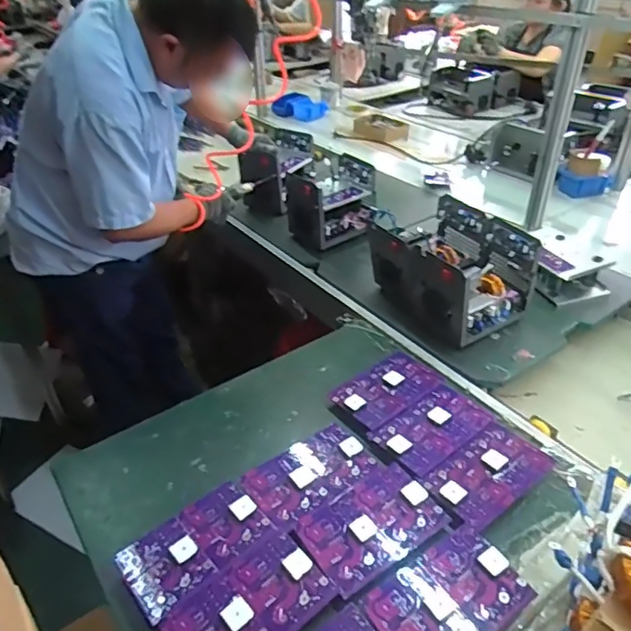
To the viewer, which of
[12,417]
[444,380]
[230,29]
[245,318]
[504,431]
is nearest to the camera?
[504,431]

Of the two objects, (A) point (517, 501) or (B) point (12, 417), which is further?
(B) point (12, 417)

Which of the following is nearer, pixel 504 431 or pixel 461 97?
pixel 504 431

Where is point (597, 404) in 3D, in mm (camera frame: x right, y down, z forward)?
(588, 185, 1126)

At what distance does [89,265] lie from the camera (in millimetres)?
1313

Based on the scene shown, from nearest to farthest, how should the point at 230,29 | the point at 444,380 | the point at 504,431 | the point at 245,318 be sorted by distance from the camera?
the point at 504,431, the point at 444,380, the point at 230,29, the point at 245,318

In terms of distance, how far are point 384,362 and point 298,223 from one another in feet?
1.911

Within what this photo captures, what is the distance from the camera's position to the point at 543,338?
1163 millimetres

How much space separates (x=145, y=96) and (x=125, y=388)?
941 millimetres

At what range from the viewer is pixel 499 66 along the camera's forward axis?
8.116 ft

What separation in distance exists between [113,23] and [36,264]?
0.582m

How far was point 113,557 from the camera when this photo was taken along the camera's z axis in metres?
0.776

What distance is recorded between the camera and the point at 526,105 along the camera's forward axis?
2514mm

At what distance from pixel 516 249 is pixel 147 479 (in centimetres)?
84.4

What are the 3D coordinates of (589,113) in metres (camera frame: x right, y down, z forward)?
(0.994, -0.732, 1.967)

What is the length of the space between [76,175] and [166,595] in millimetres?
856

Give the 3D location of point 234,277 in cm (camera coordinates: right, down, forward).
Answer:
(-32.6, -15.5, 219.5)

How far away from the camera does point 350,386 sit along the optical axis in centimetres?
103.5

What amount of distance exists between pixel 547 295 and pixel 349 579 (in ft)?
2.741

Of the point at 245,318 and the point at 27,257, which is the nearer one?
the point at 27,257

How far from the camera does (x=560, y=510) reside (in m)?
0.830

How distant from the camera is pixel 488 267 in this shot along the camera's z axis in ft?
4.078

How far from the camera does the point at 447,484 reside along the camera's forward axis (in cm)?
84.1
